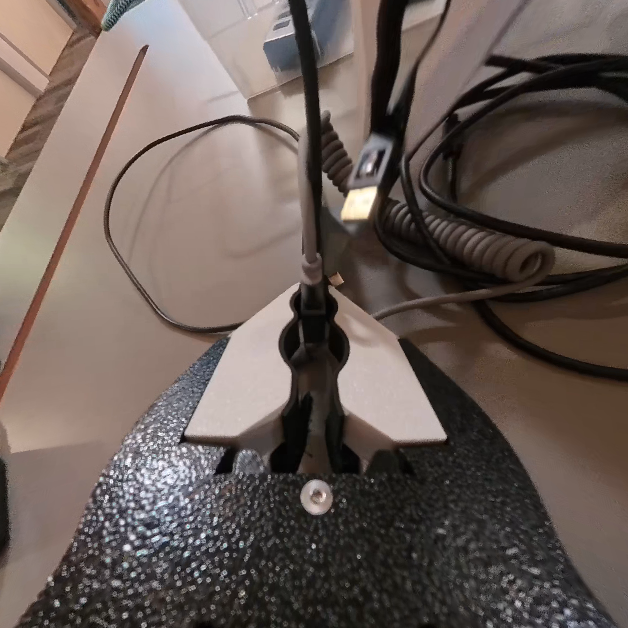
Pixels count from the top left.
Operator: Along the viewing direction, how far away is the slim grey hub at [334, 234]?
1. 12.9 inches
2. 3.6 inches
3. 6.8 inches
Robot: 3. 6.8 inches
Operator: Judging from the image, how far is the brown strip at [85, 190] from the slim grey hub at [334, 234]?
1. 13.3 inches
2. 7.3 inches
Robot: 1. 13.3 inches
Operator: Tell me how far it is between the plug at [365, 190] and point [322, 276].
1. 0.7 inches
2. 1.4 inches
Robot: 2. 1.4 inches
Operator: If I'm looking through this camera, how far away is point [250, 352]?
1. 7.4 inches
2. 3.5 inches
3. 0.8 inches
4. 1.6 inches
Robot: 2. 3.5 inches
